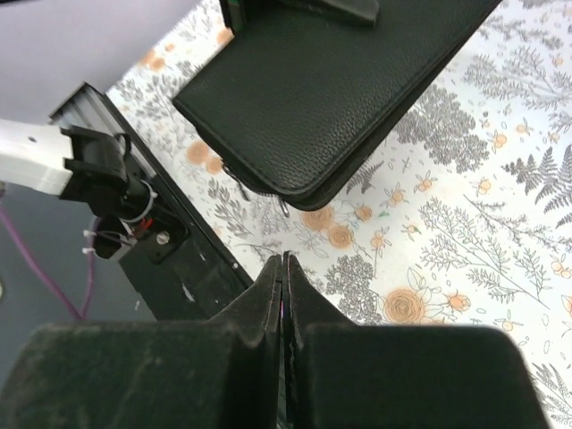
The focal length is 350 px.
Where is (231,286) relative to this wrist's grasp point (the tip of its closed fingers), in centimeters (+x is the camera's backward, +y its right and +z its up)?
(-29.8, -6.8, -6.7)

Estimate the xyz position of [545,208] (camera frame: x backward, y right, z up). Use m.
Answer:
(-0.362, 0.270, 0.010)

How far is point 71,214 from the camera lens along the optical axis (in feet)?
1.879

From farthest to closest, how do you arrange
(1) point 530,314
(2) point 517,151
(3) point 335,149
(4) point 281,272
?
(2) point 517,151 > (1) point 530,314 > (3) point 335,149 > (4) point 281,272

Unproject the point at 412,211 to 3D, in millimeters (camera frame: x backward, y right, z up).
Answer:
(-403, 145, 8)

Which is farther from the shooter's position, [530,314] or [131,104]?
[131,104]

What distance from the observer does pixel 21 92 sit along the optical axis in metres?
0.603

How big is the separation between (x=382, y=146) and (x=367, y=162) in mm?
28

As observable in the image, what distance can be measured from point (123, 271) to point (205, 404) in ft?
1.736

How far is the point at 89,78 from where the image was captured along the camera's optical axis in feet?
2.156

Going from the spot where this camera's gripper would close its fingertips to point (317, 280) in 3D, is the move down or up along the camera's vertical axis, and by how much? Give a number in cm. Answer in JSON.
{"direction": "down", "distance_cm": 5.3}

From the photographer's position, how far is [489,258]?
0.363 m

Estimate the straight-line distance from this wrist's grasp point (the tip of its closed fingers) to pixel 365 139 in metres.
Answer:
0.083

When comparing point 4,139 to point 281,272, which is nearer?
point 281,272

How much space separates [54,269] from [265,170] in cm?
52.2

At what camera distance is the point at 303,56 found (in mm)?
194

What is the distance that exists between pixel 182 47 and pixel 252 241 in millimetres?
394

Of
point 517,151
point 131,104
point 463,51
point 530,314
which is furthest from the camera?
point 131,104

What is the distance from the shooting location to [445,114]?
42.7 centimetres

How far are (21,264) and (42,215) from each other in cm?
8.6

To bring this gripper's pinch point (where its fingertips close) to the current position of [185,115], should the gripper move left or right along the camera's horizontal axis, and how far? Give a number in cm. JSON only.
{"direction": "left", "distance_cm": 5.5}

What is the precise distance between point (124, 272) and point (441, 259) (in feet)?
1.381

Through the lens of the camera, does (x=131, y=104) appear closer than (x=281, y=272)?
No

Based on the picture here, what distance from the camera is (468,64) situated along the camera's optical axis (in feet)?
1.438

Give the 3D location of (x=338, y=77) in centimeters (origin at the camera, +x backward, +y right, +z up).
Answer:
(-18.8, 2.8, 7.6)

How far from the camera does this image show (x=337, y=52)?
0.193 m

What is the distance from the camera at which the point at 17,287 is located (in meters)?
0.560
